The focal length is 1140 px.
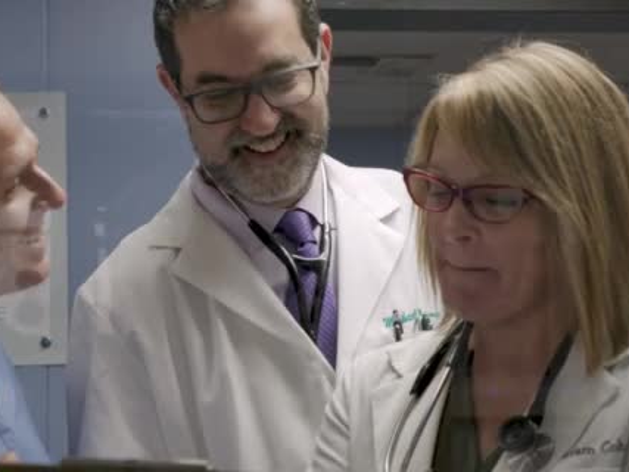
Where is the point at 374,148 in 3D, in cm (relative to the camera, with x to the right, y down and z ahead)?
(8, -12, 156)

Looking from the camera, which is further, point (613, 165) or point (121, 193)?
point (121, 193)

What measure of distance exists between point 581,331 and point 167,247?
0.66 metres

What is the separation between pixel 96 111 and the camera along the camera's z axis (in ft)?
5.33

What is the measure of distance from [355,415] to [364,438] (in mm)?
35

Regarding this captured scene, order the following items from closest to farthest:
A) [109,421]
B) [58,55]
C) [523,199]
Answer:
[523,199] → [109,421] → [58,55]

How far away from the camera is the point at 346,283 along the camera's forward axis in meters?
1.40

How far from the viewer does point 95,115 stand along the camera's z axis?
5.36 feet

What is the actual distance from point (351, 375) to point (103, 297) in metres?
0.43

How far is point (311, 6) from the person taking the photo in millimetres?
1363

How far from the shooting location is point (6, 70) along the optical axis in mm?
1525

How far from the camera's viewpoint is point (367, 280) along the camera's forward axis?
1405 mm

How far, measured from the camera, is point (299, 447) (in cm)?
129

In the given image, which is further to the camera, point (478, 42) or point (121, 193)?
point (121, 193)

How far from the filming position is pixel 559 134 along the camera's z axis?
0.92m

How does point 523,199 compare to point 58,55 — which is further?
point 58,55

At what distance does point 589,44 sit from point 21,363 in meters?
0.84

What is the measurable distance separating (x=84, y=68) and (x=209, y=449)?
1.98ft

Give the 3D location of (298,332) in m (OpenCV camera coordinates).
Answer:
(-0.02, 0.12, 1.37)

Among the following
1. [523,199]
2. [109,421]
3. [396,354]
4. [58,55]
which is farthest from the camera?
[58,55]

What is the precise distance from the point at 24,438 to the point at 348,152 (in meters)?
0.65

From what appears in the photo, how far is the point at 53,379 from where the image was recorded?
1583 millimetres

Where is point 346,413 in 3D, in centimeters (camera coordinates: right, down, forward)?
(3, 17, 108)
